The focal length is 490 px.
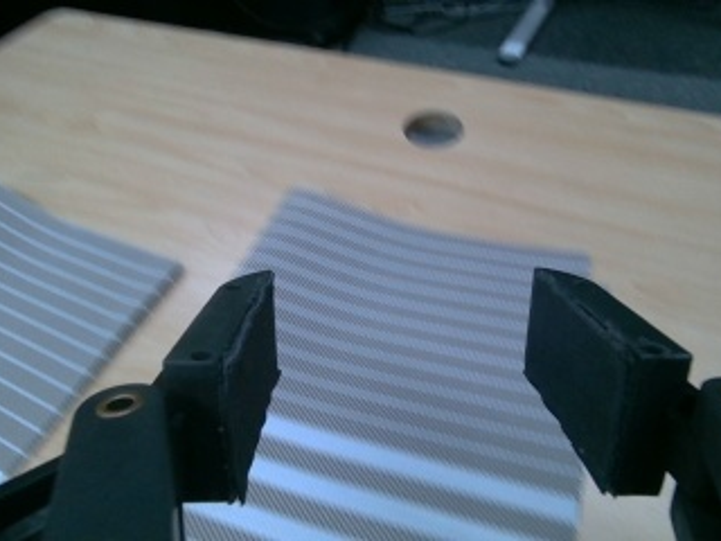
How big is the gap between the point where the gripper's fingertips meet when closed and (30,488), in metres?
0.075

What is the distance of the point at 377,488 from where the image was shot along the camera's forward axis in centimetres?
23.8

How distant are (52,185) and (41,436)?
22.8 centimetres

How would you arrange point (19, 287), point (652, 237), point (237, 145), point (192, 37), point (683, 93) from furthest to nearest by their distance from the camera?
point (683, 93) > point (192, 37) > point (237, 145) > point (19, 287) > point (652, 237)

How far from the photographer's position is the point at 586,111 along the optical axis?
1.319 ft

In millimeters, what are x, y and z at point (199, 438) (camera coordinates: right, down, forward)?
(-22, 23, 68)

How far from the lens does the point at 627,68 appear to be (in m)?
1.511

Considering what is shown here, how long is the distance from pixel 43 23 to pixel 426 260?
604mm

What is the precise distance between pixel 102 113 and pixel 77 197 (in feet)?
0.388

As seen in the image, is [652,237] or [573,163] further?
[573,163]

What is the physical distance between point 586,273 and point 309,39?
1622 millimetres

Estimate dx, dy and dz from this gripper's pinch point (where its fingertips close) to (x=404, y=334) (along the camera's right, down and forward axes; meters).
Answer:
(0.017, 0.029, 0.177)

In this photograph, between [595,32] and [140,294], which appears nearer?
[140,294]

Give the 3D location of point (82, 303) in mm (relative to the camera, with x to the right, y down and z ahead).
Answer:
(-187, 22, 327)

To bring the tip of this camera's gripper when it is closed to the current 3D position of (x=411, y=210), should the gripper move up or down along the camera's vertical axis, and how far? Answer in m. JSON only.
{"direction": "up", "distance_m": 0.051}

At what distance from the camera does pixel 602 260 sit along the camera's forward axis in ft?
1.017

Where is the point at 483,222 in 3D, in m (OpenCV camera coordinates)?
(0.085, -0.034, 0.340)

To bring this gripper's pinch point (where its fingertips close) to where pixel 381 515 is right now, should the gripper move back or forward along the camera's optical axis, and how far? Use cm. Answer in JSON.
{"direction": "forward", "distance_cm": 11.8}

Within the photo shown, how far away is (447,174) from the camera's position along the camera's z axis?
1.219 feet

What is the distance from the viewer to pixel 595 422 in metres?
0.075

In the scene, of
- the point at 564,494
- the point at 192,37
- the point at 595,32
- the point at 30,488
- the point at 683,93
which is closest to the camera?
the point at 30,488

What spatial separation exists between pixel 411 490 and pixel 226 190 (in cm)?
26.0

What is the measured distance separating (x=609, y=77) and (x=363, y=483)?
5.312 feet

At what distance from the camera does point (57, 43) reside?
0.569 metres

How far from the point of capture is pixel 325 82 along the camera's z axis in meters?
0.465

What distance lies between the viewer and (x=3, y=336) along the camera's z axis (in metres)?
0.316

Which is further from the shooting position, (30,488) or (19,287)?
(19,287)
